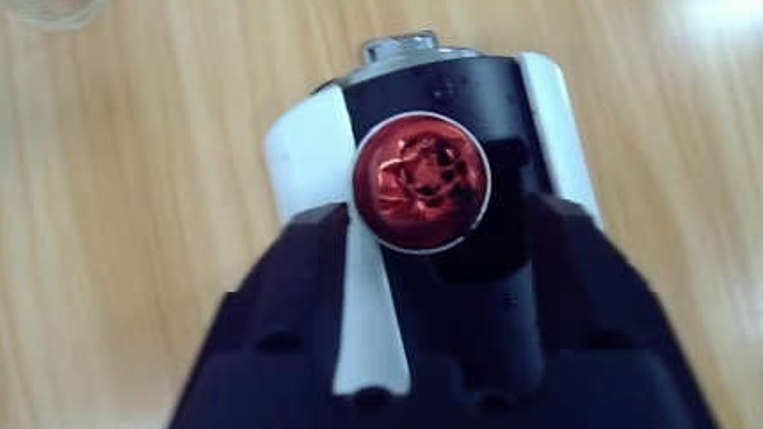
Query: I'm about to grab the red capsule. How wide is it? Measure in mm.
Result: 32 mm.
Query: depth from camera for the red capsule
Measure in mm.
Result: 121 mm.
